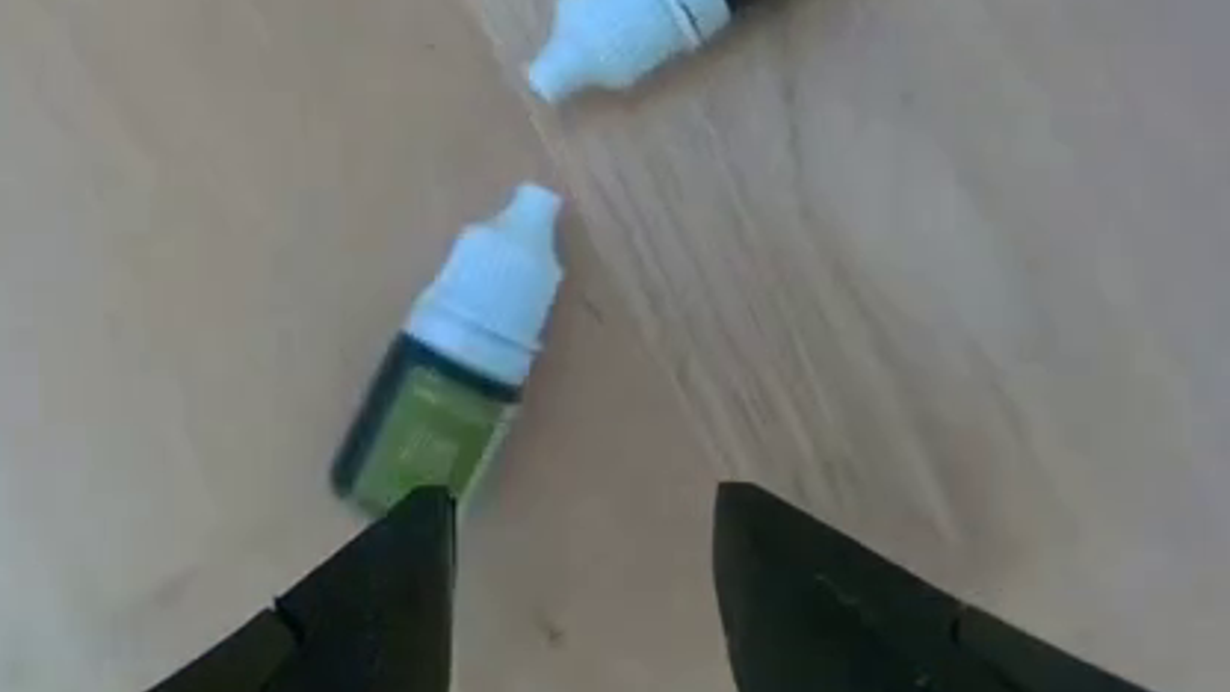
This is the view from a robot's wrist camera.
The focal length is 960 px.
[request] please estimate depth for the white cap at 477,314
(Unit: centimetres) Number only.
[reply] 12.4
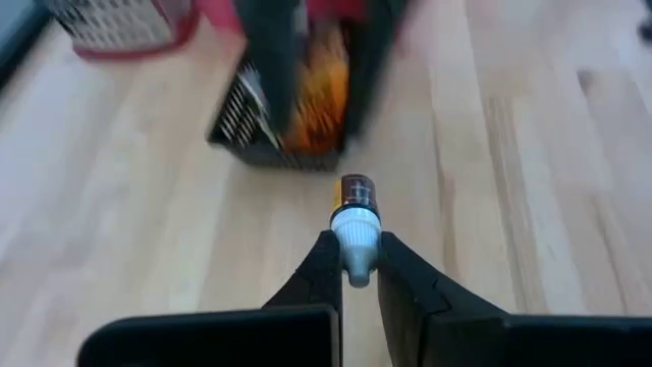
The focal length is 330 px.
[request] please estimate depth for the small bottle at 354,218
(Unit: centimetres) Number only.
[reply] 10.8
